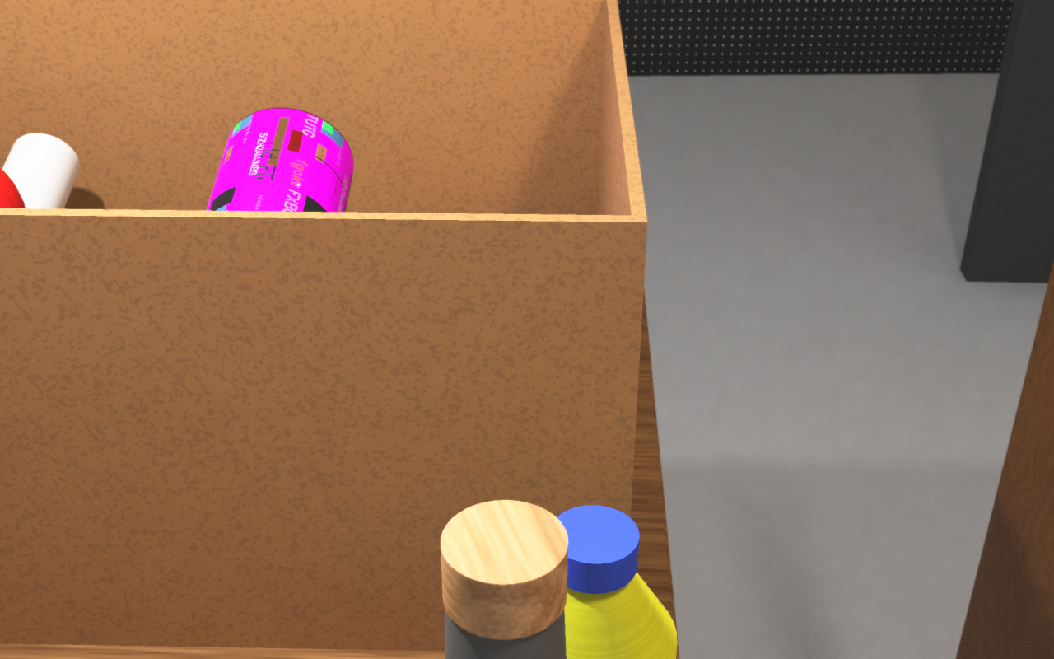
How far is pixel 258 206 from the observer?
584 millimetres

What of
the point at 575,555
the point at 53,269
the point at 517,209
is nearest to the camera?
the point at 575,555

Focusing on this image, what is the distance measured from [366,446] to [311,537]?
2.20 inches

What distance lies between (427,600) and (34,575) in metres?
0.175

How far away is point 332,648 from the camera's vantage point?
0.581m

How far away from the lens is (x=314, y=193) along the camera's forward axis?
60.5 cm

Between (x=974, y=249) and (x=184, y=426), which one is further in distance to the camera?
(x=974, y=249)

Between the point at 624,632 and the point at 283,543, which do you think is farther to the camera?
the point at 283,543

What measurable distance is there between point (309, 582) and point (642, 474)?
0.692 feet

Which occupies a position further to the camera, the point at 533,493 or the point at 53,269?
the point at 533,493

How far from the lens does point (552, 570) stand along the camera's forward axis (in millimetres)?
287

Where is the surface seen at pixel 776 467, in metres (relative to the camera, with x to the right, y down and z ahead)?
(0.390, 0.215, 1.969)

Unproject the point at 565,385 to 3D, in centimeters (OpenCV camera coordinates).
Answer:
(1.5, 2.3, 50.3)

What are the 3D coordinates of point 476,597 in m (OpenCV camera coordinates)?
(-0.012, 0.061, 0.287)

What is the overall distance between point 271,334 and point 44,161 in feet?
0.994

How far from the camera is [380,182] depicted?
781 millimetres

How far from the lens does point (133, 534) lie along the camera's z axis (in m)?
0.548

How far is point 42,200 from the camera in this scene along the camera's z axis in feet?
2.310

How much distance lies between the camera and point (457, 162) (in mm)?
773

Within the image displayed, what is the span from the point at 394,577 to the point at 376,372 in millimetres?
108

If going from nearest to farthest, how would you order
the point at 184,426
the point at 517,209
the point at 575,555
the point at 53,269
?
the point at 575,555 → the point at 53,269 → the point at 184,426 → the point at 517,209

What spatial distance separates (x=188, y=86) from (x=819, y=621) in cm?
122.4

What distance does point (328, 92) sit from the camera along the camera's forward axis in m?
0.752
